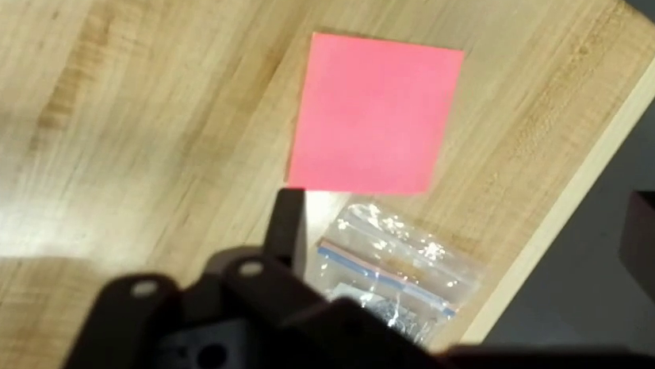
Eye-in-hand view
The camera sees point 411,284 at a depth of 33.0cm.
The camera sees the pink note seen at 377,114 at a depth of 28.0cm.
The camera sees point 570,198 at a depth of 33.9cm.
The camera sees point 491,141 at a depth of 30.6cm.
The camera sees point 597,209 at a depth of 182.3cm.
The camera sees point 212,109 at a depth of 25.7cm.
